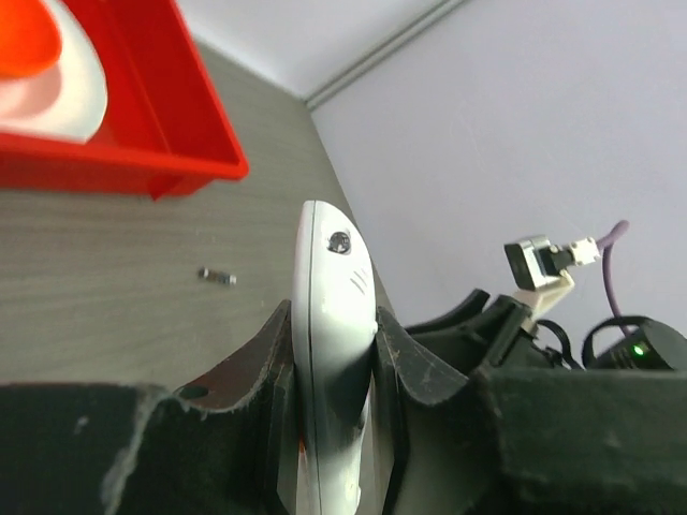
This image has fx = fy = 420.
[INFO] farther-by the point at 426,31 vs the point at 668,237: 5.9 inches
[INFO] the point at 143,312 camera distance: 13.7 inches
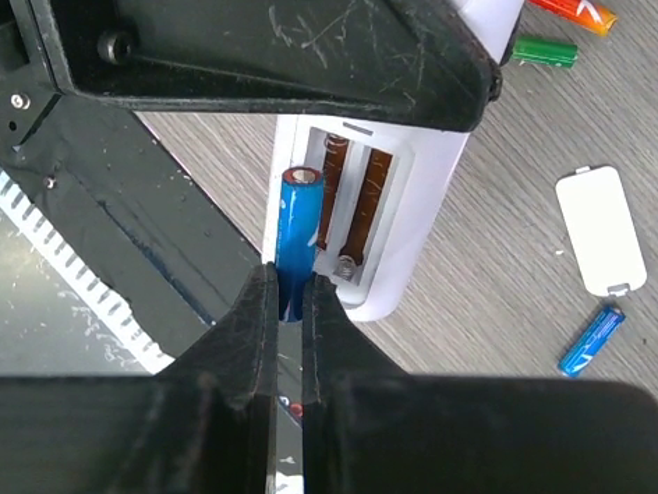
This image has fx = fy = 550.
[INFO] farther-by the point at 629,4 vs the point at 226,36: 5.1 inches
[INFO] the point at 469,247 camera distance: 11.3 inches
